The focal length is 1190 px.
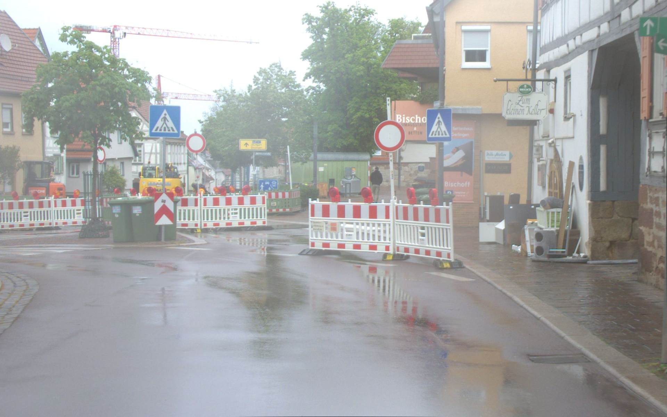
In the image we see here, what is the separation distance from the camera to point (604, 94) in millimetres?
20069

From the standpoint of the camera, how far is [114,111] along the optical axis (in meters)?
31.2

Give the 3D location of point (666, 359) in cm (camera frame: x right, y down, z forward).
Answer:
(280, 128, 994)

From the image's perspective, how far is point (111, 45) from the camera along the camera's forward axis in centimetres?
3205

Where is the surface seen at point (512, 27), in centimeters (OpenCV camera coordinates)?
(518, -500, 3403)

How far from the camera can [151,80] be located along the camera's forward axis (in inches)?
1259

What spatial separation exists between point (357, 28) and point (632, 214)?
192 ft

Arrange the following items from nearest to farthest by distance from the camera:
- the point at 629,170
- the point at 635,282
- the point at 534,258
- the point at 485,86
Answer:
the point at 635,282, the point at 629,170, the point at 534,258, the point at 485,86

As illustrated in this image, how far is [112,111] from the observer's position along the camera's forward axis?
31.0m

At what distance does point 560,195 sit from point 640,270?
5806mm

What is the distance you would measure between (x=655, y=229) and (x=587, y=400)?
27.0ft

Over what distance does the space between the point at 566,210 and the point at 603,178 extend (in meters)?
1.13

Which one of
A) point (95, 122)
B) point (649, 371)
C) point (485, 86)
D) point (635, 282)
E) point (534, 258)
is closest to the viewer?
point (649, 371)

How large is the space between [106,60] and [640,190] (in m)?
15.9

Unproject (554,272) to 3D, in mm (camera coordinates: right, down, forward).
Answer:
(3849, 1172, 20511)

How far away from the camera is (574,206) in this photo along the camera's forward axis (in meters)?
21.0

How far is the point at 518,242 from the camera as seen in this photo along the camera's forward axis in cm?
2499

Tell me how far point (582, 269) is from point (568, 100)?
17.5 ft

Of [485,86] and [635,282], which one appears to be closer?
[635,282]

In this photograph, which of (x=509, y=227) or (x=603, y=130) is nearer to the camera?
(x=603, y=130)

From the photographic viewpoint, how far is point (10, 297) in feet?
48.8

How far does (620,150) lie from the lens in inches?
791

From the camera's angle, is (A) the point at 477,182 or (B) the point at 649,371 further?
(A) the point at 477,182
